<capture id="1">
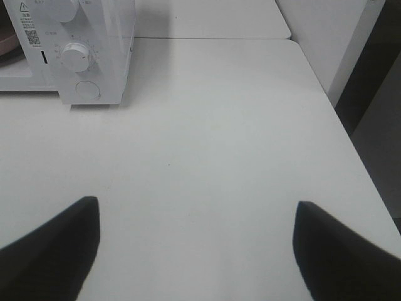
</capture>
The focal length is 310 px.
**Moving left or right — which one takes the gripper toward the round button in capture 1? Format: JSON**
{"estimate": "left"}

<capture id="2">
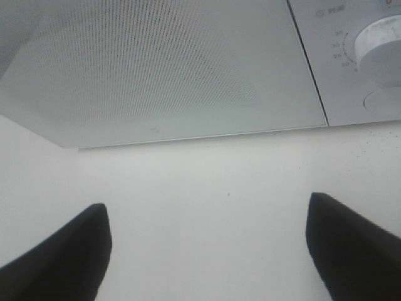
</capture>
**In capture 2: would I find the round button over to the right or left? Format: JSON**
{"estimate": "right"}

